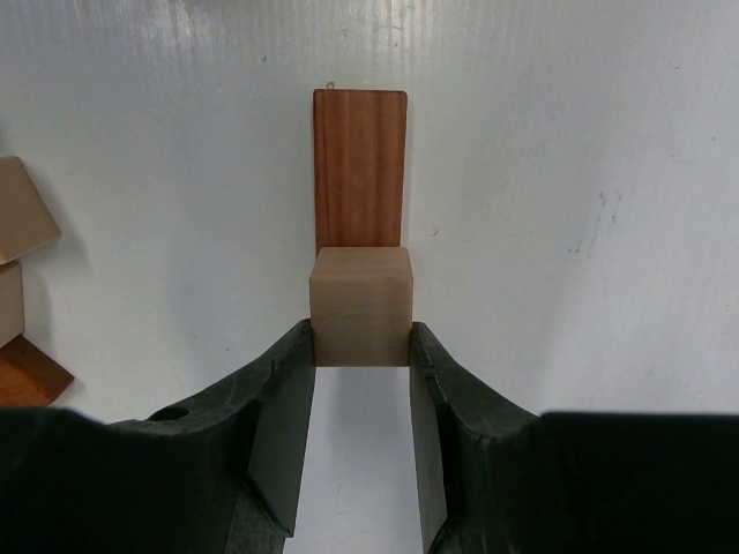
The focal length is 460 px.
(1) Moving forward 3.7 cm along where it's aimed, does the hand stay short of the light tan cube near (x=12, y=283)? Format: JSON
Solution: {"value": false}
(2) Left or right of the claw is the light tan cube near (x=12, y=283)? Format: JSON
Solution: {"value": "left"}
